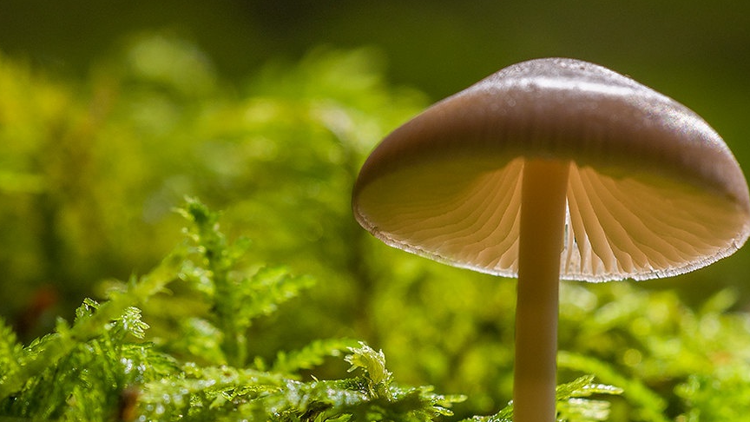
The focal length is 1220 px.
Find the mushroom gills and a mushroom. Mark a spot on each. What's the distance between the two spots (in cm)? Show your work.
Mushroom gills: at (592, 220), depth ≈ 9.5 cm
Mushroom: at (555, 220), depth ≈ 7.8 cm
Offset across the image ≈ 0.8 cm
Depth offset = 9.5 - 7.8 = 1.7 cm
Straight-line distance = √(offset across the image² + depth offset²) = √(0.8² + 1.7²) = 1.9 cm
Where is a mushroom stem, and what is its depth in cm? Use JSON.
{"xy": [537, 359], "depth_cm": 7.5}
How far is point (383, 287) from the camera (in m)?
0.11
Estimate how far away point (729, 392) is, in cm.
9.0
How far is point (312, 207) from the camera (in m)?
0.12
